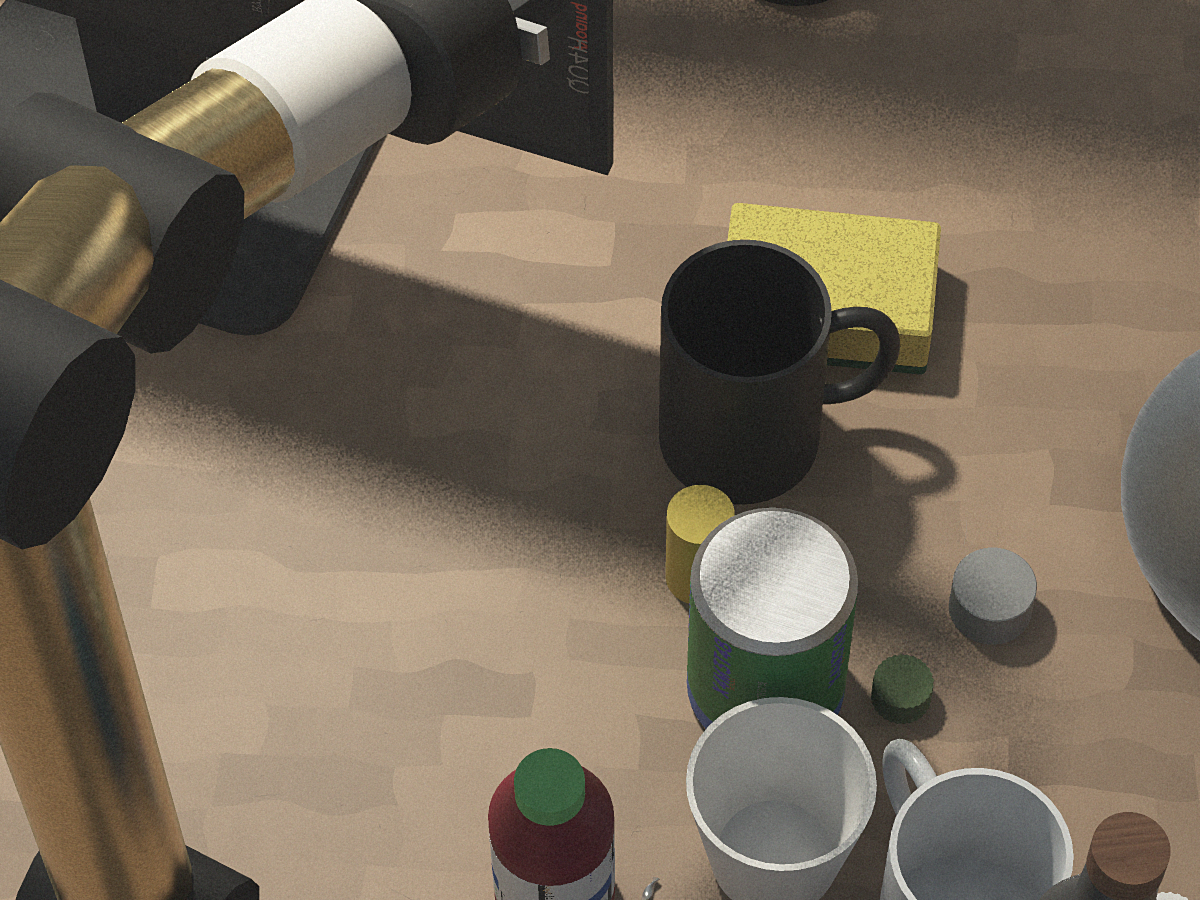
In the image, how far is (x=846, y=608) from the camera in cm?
144.4

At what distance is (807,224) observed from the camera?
163.4 cm

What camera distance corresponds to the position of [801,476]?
1599mm

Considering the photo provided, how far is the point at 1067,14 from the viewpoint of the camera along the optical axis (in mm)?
1748

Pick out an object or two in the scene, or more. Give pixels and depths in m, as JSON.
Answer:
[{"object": "can", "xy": [769, 613], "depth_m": 1.441}, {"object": "cap", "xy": [902, 689], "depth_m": 1.526}]

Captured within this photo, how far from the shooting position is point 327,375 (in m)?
1.635

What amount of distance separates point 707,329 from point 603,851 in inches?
11.65

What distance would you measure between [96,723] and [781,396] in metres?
0.497

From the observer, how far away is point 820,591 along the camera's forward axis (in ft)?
4.746

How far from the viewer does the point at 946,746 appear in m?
1.529

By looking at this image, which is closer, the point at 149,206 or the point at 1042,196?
the point at 149,206

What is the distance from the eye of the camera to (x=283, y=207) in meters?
1.675

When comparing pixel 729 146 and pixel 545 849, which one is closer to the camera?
pixel 545 849

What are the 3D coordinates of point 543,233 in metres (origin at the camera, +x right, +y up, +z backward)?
(-0.029, 0.110, -1.678)

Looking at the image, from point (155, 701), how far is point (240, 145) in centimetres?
46.0

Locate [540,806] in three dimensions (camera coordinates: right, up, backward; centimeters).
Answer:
(-2.5, -15.0, -138.4)

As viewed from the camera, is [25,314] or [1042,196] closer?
[25,314]

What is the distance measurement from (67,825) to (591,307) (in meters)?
0.562
